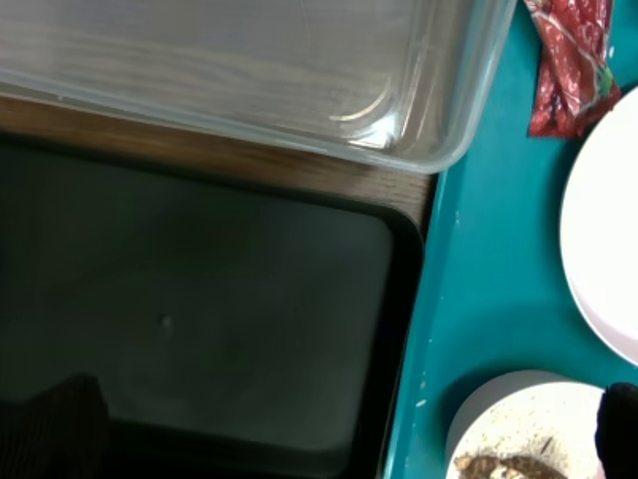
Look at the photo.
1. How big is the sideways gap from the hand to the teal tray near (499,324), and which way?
right: 89 mm
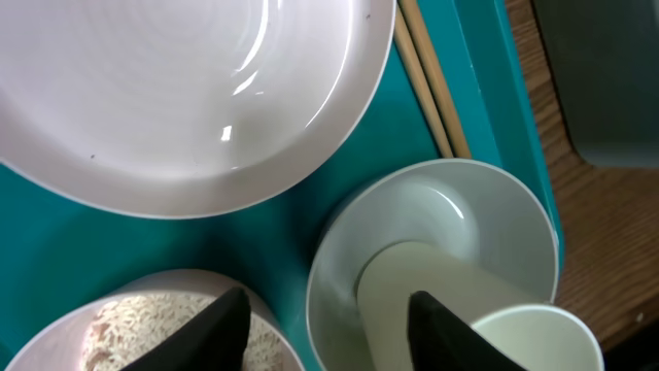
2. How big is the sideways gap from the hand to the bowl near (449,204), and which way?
right: 67 mm
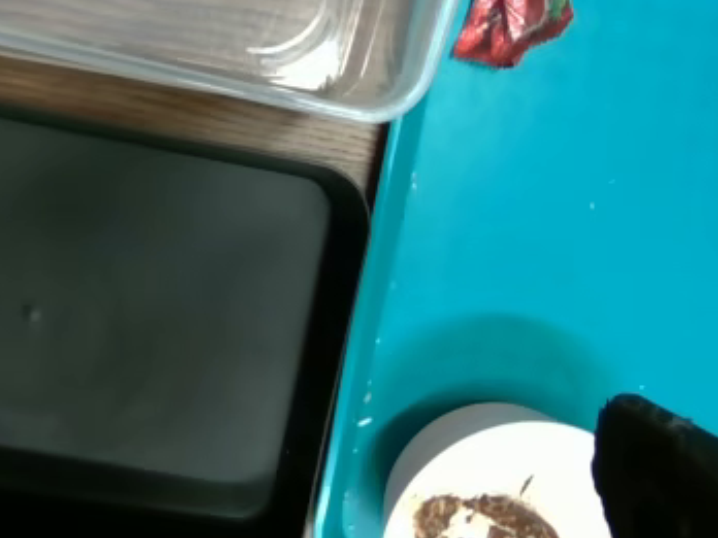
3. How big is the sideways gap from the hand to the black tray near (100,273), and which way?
left: 81 mm
